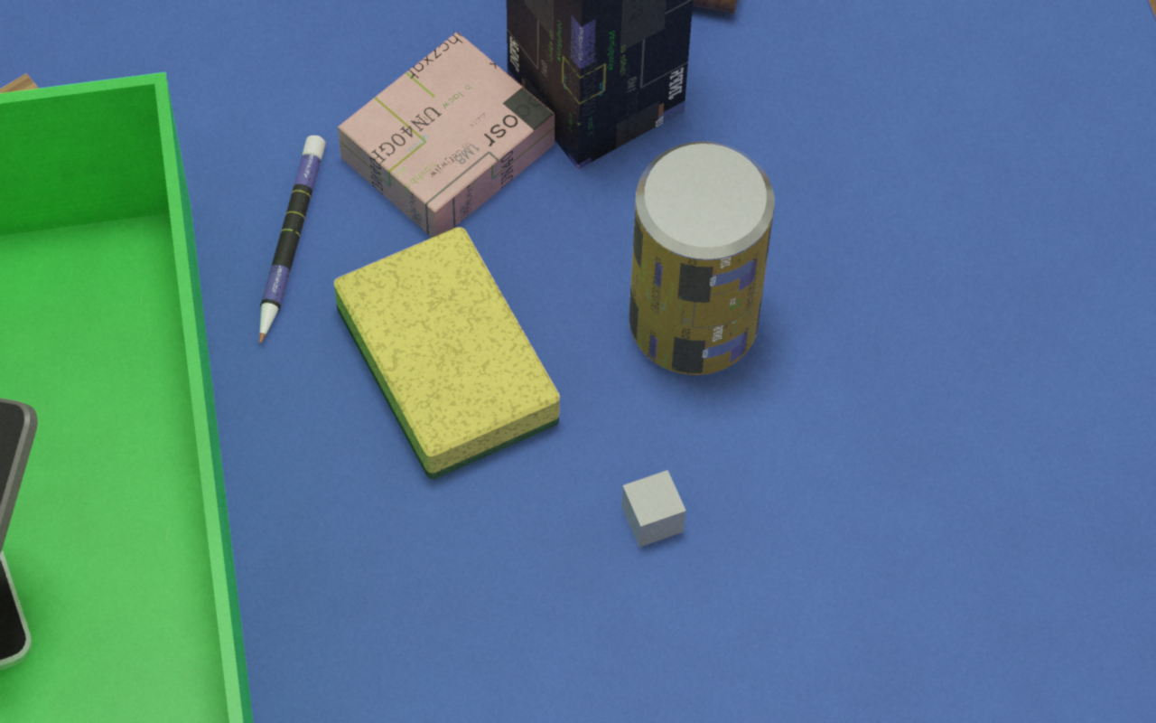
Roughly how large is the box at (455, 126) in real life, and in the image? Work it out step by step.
Physical size ≈ 9.1 cm
Opposite edges: (379, 190), (513, 79)
Size in pixels = √((513 - 379)² + (190 - 79)²) = 174 px
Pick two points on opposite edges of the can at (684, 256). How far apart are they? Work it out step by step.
Physical size ≈ 6.5 cm
Opposite edges: (632, 253), (766, 263)
Size in pixels = √((766 - 632)² + (263 - 253)²) = 134 px
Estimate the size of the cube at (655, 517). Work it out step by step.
Physical size ≈ 3.1 cm
Opposite edges: (643, 479), (663, 538)
Size in pixels = √((663 - 643)² + (538 - 479)²) = 62 px
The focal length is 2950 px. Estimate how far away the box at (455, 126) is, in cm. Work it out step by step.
Distance from the camera = focal length · physical size / size in pixels = 2950 · 9.1 / 174 = 154.3 cm
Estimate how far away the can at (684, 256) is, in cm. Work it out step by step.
Distance from the camera = focal length · physical size / size in pixels = 2950 · 6.5 / 134 = 143.1 cm
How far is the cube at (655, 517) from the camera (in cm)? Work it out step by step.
Distance from the camera = focal length · physical size / size in pixels = 2950 · 3.1 / 62 = 147.5 cm
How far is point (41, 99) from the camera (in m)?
1.424
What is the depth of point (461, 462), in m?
1.459
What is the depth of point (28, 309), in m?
1.501
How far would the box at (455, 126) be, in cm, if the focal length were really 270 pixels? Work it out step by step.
Distance from the camera = focal length · physical size / size in pixels = 270 · 9.1 / 174 = 14.1 cm
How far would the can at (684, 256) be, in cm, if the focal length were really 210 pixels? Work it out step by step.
Distance from the camera = focal length · physical size / size in pixels = 210 · 6.5 / 134 = 10.2 cm
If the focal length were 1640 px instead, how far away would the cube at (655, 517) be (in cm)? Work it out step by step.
Distance from the camera = focal length · physical size / size in pixels = 1640 · 3.1 / 62 = 82.0 cm
